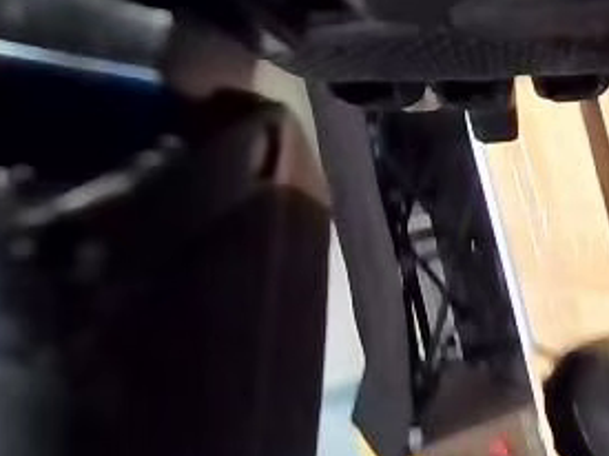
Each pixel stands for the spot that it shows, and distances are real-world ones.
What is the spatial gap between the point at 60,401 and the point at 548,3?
50 mm

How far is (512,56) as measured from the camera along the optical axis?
2.78 inches

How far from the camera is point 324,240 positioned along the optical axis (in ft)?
0.280

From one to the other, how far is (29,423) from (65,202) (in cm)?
1.5

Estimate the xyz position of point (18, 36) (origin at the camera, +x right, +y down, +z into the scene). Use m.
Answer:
(-0.024, -0.016, 0.064)

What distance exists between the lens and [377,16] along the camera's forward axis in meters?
0.064

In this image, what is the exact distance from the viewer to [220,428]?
6.6 centimetres

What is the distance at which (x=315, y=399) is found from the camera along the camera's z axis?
85 millimetres

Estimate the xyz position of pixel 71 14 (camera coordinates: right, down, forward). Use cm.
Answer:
(-1.9, -1.8, 6.4)

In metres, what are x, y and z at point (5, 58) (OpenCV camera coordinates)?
(-0.025, -0.014, 0.065)

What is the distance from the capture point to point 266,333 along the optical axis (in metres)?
0.070

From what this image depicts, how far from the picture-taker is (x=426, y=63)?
0.075 meters

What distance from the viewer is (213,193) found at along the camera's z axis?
0.204ft

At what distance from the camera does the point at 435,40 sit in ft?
0.222
